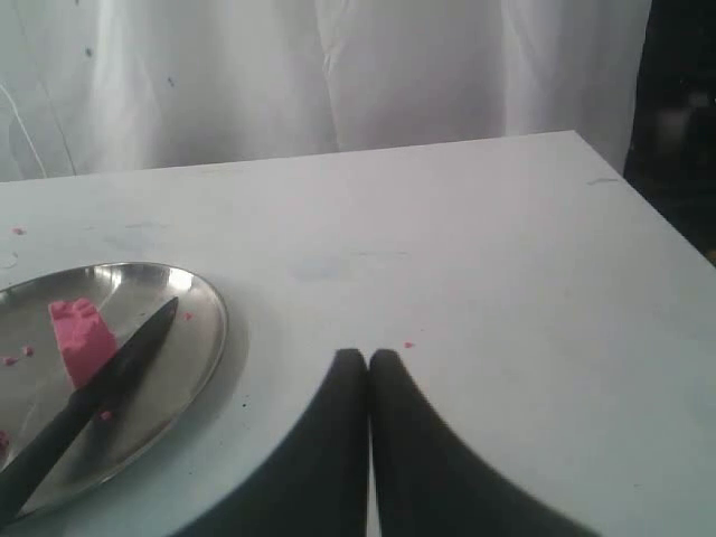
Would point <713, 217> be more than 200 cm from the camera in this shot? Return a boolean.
False
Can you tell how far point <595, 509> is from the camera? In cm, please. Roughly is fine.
Approx. 28 cm
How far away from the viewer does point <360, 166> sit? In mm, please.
Approx. 714 mm
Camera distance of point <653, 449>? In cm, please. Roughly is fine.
Approx. 31 cm
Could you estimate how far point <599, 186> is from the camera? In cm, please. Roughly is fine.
Approx. 60 cm
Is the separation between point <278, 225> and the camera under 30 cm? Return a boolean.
False
